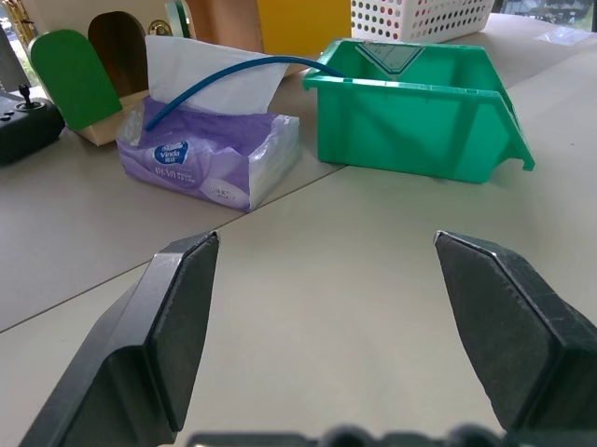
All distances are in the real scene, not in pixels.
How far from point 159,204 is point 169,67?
0.10m

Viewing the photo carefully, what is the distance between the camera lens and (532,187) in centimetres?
28.7

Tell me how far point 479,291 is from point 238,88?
0.23 meters

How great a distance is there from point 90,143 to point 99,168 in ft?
0.16

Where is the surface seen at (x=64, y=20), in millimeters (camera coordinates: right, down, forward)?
(-170, -149, 265)

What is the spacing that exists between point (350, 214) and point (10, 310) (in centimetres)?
22.3

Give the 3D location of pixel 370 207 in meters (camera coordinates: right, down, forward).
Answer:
(0.054, -0.013, 0.276)

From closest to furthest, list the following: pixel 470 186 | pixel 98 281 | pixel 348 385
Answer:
pixel 348 385 → pixel 98 281 → pixel 470 186

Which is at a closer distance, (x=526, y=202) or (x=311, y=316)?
(x=311, y=316)

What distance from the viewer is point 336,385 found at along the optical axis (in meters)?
0.17

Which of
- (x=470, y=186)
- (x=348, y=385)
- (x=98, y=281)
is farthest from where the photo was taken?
(x=470, y=186)

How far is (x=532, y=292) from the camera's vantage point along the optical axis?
0.07 metres

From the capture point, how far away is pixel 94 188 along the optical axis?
29.9 cm

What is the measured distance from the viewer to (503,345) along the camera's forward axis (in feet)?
0.24

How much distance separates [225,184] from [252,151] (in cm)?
3.2

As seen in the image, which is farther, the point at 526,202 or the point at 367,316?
the point at 526,202

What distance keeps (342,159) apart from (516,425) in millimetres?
253

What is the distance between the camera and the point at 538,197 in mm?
278

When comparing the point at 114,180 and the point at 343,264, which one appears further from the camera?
the point at 114,180

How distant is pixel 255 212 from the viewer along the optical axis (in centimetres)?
27.2

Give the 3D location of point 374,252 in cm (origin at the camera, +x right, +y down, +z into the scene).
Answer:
(5.0, 1.8, 24.0)

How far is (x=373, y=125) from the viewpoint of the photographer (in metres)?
0.27

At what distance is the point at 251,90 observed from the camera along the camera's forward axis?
0.27m
